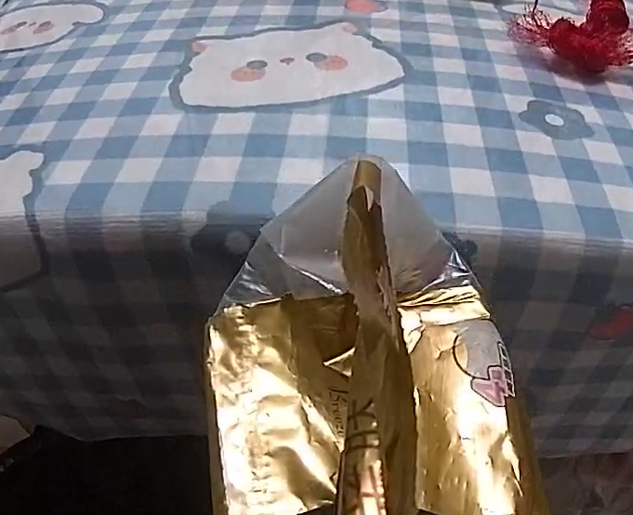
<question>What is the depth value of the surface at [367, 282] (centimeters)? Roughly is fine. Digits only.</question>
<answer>11</answer>
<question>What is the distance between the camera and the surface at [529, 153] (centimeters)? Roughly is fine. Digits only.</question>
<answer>21</answer>
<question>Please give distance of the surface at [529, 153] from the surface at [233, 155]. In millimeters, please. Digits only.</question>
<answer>111</answer>
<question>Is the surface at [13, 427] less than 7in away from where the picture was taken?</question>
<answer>No</answer>
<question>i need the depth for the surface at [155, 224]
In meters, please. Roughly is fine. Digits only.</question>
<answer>0.19</answer>
